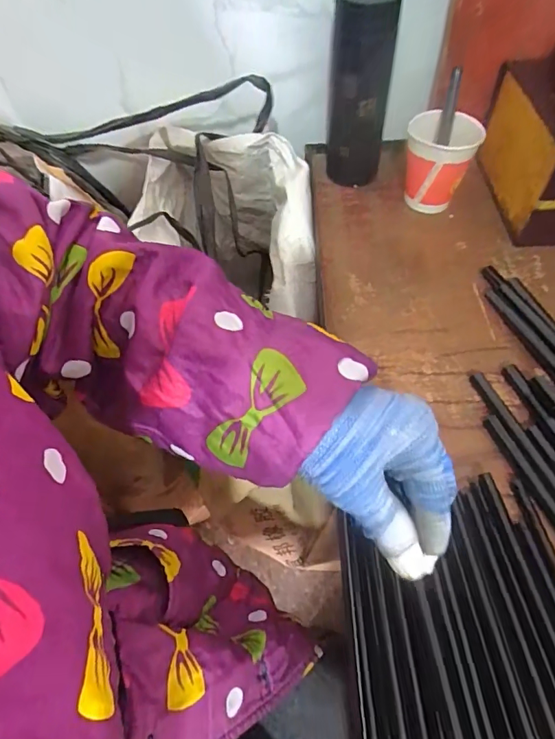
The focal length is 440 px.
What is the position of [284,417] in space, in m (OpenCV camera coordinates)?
(0.004, 0.023, 0.217)

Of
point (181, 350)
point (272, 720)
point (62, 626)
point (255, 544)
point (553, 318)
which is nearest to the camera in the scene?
point (62, 626)

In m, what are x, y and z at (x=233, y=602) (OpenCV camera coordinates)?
(-0.039, 0.211, 0.409)

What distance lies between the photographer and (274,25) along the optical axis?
1.615ft

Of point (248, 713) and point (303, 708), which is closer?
point (248, 713)

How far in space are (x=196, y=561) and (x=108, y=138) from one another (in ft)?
1.594

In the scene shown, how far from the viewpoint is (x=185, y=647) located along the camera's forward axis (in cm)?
32.0

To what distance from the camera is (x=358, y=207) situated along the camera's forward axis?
1.683 ft

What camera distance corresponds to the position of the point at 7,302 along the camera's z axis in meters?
0.218

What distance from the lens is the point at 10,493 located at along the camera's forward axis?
6.99 inches

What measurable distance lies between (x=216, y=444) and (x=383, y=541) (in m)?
0.099

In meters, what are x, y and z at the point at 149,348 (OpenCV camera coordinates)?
(-0.072, -0.012, 0.249)

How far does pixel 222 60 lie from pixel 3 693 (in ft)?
2.203

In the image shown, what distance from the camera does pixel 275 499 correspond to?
0.645 m

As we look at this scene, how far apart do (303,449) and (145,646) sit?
8.18 inches

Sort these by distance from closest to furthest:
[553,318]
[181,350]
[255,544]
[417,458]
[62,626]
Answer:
[62,626] < [417,458] < [181,350] < [553,318] < [255,544]

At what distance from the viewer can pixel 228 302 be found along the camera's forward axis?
249 mm

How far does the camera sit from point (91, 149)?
1.837ft

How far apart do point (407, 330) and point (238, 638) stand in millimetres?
301

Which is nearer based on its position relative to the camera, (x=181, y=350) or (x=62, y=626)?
(x=62, y=626)

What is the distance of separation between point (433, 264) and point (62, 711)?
0.445 m

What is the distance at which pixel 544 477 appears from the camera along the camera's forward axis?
1.098 ft

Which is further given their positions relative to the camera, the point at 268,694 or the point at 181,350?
the point at 268,694
